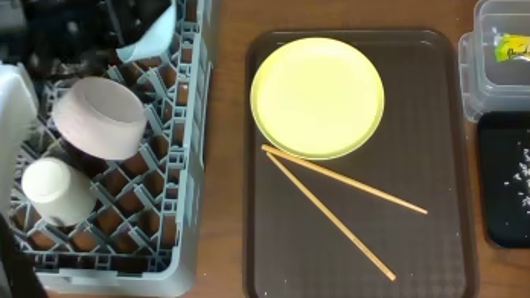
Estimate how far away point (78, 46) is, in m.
0.701
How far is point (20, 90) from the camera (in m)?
0.565
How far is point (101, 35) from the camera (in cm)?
71.4
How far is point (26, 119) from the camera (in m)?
0.575
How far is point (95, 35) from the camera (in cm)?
70.8
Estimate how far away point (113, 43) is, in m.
0.716
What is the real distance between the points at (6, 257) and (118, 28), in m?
0.316
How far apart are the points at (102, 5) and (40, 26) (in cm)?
6.7
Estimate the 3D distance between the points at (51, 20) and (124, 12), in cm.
8.0
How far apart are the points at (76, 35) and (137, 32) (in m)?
0.072
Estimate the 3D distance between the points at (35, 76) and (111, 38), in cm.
13.1
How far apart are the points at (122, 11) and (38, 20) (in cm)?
9.0
